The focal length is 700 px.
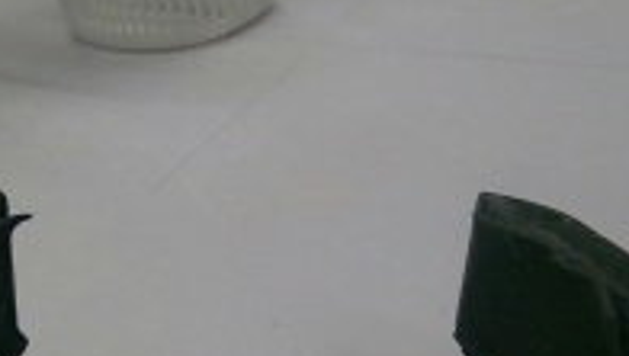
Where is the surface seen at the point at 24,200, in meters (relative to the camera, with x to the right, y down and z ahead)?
(-0.113, 0.008, 0.258)

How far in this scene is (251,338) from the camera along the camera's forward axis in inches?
7.52

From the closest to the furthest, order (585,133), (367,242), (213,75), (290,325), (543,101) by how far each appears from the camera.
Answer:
(290,325), (367,242), (585,133), (543,101), (213,75)

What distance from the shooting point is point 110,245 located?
0.752 ft

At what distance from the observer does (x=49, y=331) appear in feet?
0.645

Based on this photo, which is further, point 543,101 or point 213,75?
point 213,75

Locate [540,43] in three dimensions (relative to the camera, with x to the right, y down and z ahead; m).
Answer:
(0.094, -0.057, 0.327)

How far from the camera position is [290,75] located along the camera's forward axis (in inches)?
12.76

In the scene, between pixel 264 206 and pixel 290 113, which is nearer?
pixel 264 206

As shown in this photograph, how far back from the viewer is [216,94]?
0.315 meters

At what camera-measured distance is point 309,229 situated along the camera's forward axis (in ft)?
0.753

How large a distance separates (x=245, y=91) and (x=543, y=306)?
9.37 inches

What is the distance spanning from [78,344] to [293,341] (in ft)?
0.204

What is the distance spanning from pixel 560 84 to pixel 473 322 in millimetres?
208

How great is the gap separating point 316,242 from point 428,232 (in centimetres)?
3.4

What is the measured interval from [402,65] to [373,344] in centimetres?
16.4

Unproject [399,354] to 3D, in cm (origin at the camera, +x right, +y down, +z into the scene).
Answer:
(2.1, 4.6, 18.5)

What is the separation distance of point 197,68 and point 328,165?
0.114 meters

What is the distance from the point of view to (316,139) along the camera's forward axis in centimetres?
27.6

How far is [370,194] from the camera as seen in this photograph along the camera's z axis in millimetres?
242

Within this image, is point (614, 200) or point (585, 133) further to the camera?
point (585, 133)

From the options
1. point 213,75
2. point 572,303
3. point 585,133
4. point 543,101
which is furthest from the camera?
point 213,75

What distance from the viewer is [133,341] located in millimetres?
192
